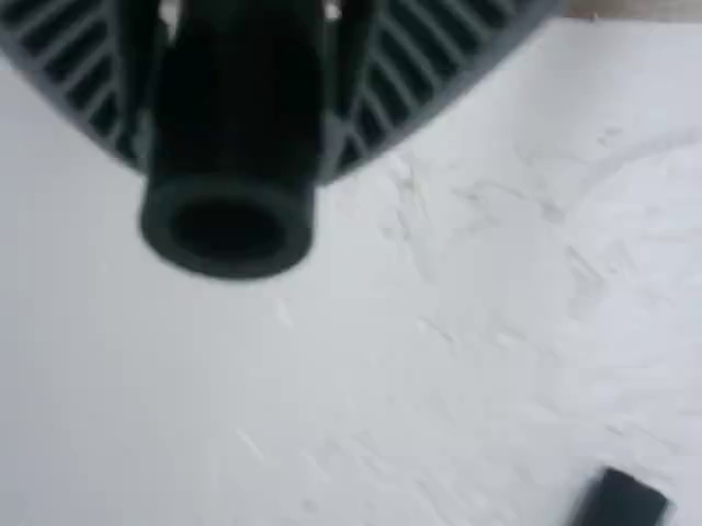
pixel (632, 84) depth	0.25 m
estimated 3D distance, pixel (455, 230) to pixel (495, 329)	0.06 m
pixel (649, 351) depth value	0.26 m
